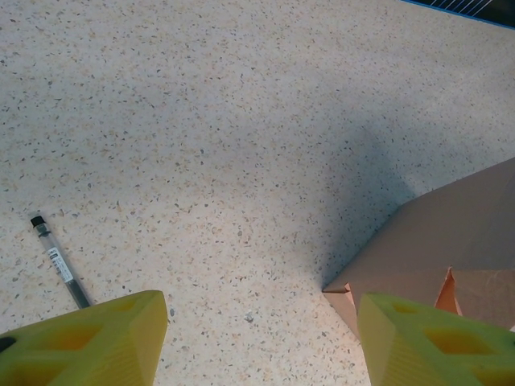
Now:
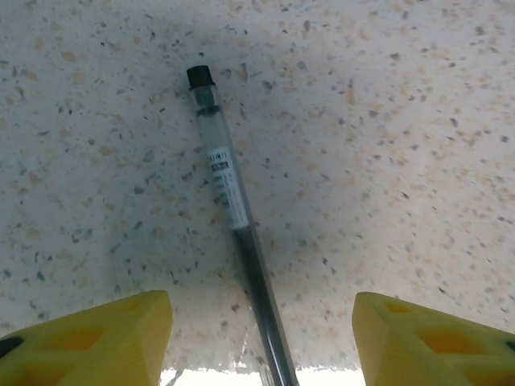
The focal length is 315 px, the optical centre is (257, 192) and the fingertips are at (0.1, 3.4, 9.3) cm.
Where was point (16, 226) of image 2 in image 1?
out of view
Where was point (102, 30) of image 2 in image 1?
out of view
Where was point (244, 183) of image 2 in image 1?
[71, 261]
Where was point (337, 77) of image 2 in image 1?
[110, 202]
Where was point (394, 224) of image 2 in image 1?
[158, 259]
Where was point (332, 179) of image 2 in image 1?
[118, 247]
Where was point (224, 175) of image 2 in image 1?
[56, 259]
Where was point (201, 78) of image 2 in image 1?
[37, 221]
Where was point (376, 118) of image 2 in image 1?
[134, 214]
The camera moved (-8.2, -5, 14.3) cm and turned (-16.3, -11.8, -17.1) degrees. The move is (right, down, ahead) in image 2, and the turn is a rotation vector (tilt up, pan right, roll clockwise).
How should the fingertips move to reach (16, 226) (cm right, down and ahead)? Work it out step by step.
Same point in image 1: out of view, so can't triangulate
Depth by eye: about 9.6 cm
Right of the camera: about -7.5 cm
Down from the camera: about 1.1 cm
Offset = (right, down, depth) - fingertips = (-7.5, 1.1, 9.6) - (0.1, 3.4, 9.3) = (-7.6, -2.3, 0.3) cm
Between the fingers? no
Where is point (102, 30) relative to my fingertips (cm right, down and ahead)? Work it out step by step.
Same point in image 1: out of view, so can't triangulate
Depth by eye: about 9.8 cm
Right of the camera = (x - centre x) * depth / focal length = (102 - 257) * 9.8 / 315 = -4.8 cm
Down from the camera = (y - centre y) * depth / focal length = (30 - 192) * 9.8 / 315 = -5.0 cm
Offset = (right, down, depth) - fingertips = (-4.8, -5.0, 9.8) - (0.1, 3.4, 9.3) = (-4.9, -8.4, 0.5) cm
Between the fingers? no
